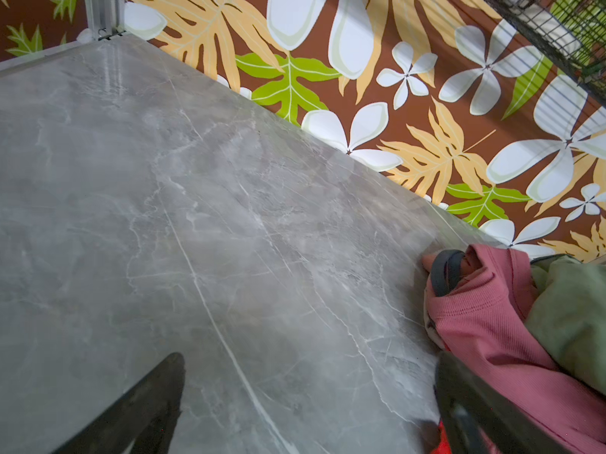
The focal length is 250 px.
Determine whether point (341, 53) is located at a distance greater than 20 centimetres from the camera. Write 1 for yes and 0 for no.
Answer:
1
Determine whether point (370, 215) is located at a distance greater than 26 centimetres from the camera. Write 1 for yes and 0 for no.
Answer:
1
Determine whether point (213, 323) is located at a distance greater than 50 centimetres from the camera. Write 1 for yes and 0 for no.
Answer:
0
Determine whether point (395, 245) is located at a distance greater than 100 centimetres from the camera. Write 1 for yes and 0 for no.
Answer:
0
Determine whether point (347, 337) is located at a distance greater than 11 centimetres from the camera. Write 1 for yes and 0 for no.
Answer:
1
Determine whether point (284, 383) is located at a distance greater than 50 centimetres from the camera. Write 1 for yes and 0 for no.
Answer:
0
